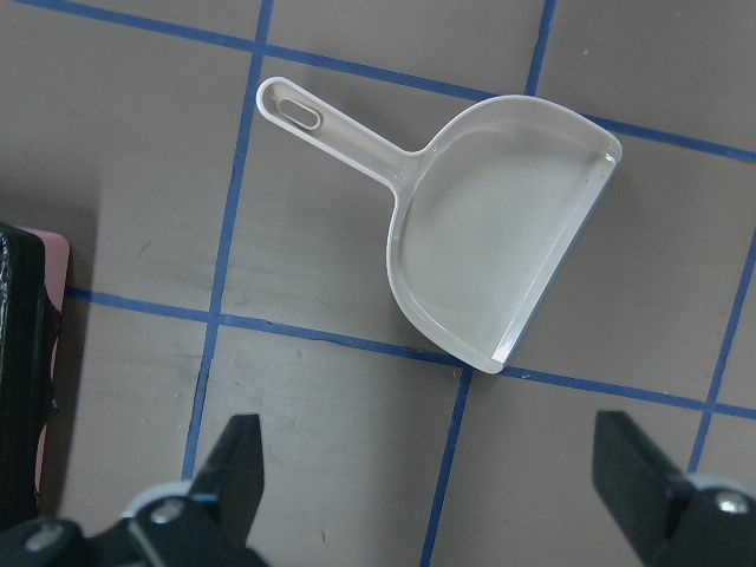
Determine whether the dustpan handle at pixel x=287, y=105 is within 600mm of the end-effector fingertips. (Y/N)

Y.

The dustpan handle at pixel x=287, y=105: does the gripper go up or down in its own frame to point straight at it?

Up.

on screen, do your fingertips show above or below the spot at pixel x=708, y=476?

Above.

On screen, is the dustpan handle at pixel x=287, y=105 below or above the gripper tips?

Above.

